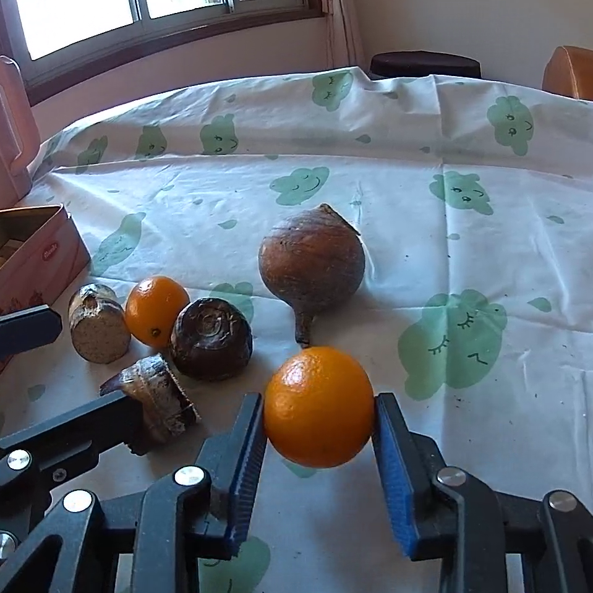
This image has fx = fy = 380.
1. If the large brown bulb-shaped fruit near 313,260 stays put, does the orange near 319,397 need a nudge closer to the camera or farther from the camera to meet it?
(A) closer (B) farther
(B) farther
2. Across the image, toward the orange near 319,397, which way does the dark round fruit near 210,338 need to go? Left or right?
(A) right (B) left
(A) right
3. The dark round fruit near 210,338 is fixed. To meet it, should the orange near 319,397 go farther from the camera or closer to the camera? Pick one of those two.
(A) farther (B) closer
(A) farther
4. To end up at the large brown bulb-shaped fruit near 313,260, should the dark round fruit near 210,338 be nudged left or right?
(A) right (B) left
(A) right
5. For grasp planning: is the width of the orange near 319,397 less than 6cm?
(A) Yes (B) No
(A) Yes
